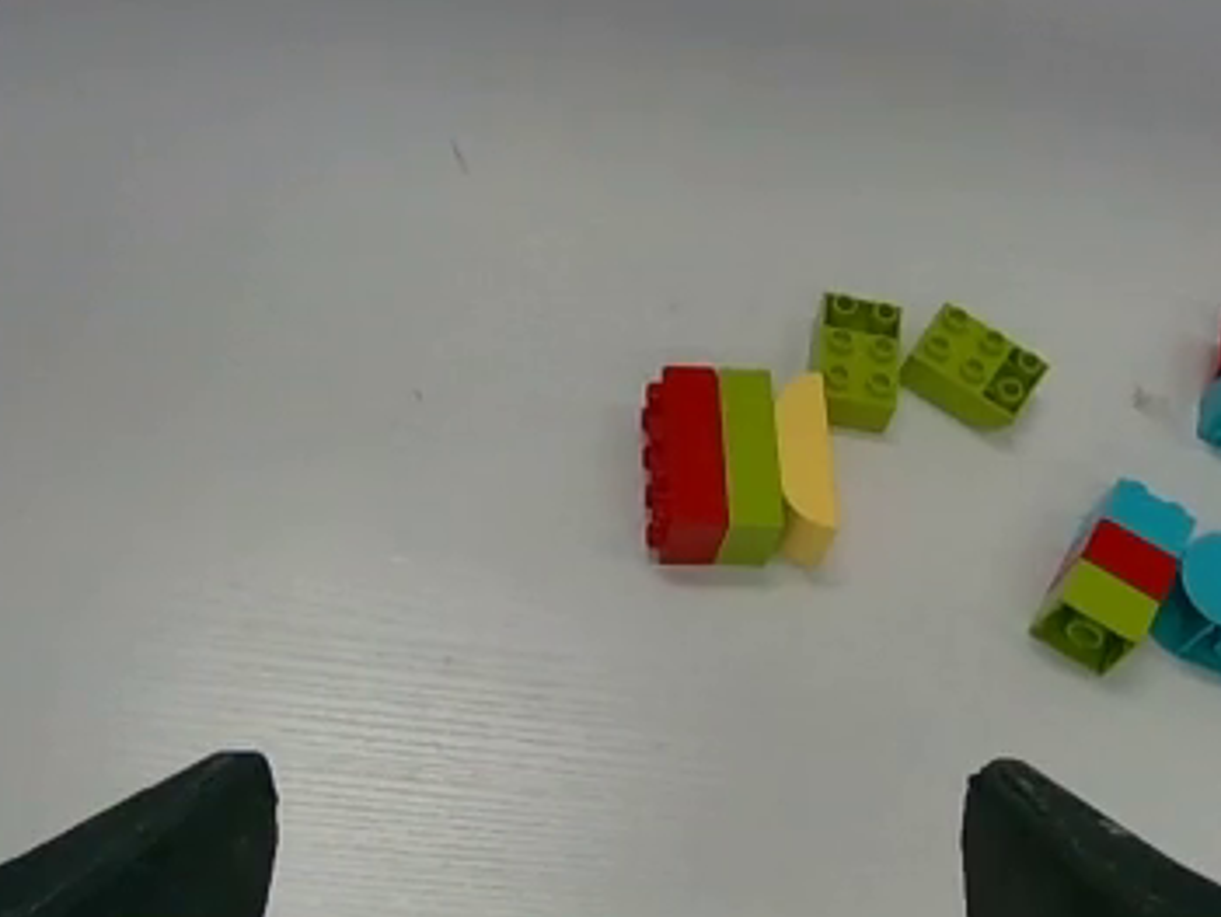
If I'm looking into the lens and want the lime green brick at column 748, row 388 moved next to the lime green lego at column 971, row 371, do I move it to my left or right?
Left.
The lime green lego at column 971, row 371 should sit in the middle of the final image. Trimming is not allowed, only adding canvas: which side, right or left?
Right.
